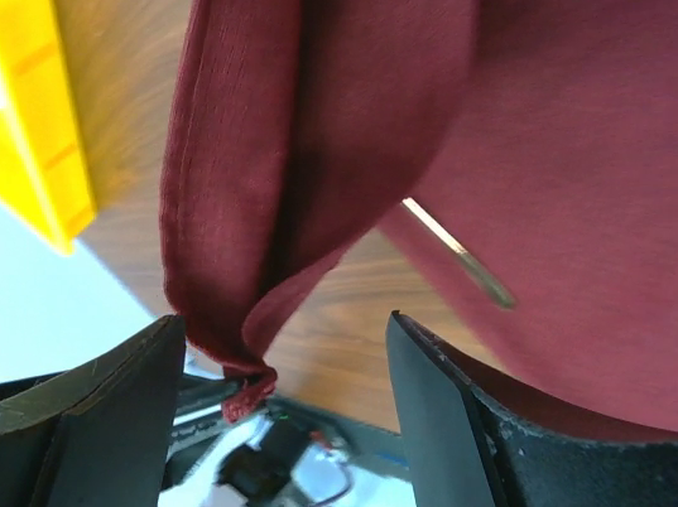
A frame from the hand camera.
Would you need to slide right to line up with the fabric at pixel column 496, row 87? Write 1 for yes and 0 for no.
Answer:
1
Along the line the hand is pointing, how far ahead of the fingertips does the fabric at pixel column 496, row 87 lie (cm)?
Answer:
9.3 cm.
